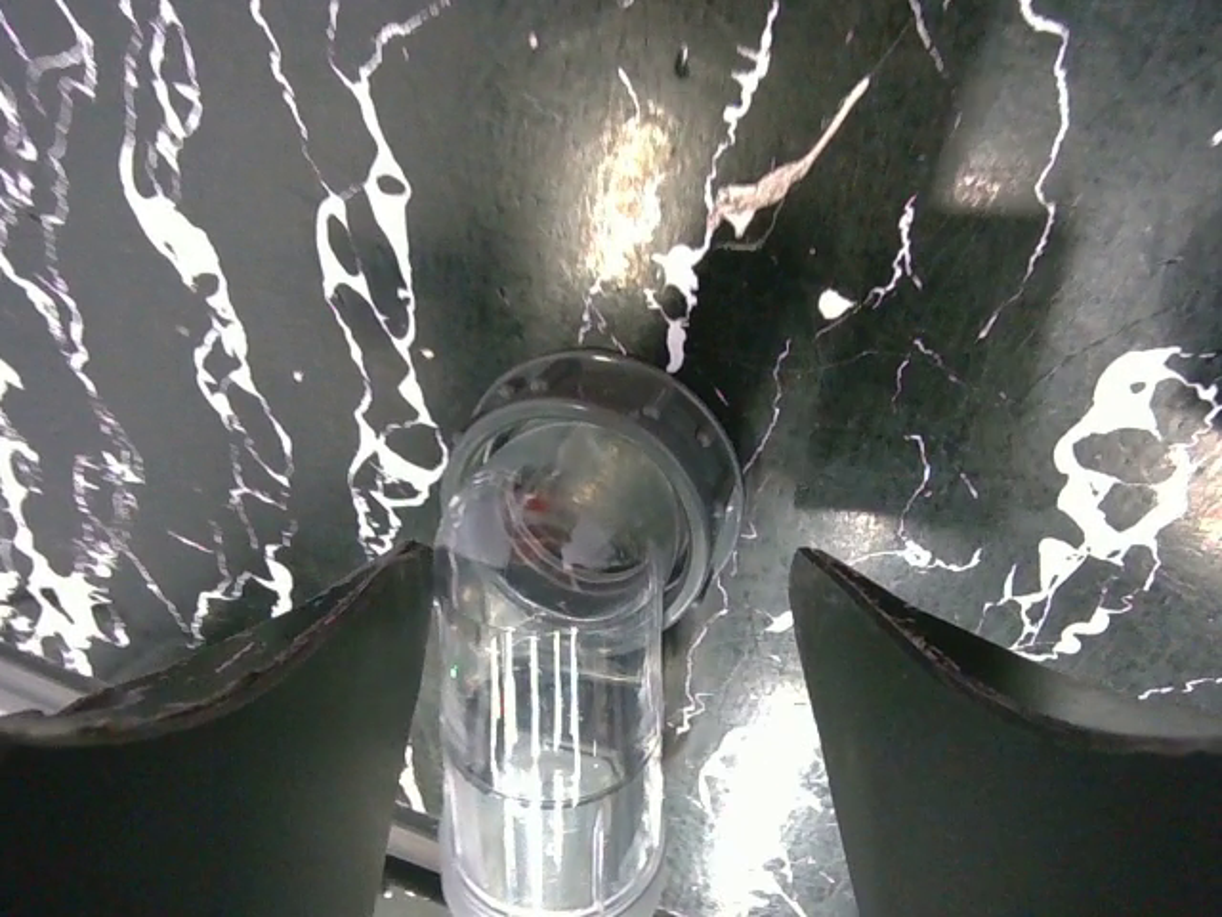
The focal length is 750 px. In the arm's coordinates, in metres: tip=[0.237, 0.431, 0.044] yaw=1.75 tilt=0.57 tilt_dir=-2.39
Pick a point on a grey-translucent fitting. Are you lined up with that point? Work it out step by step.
Grey-translucent fitting: pixel (659, 428)
Going straight down, the gripper lands at: (609, 564)
Error right in the picture: about 0.005 m
Error up in the picture: about 0.023 m
Picture right, in the arm's axes = (cos(yaw), sin(yaw)) = (cos(1.75), sin(1.75)) = (-0.178, 0.984)
Picture up, in the arm's axes = (-sin(yaw), cos(yaw)) = (-0.984, -0.178)
Move = error right * picture right + error up * picture up = 0.005 * (-0.178, 0.984) + 0.023 * (-0.984, -0.178) = (-0.024, 0.001) m
Goal = tip + move = (0.237, 0.431) + (-0.024, 0.001) = (0.213, 0.432) m
Length of the move = sqrt((-0.024)^2 + 0.001^2) = 0.024 m
Lined up (within 0.02 m)? 0.024 >= 0.02, so no
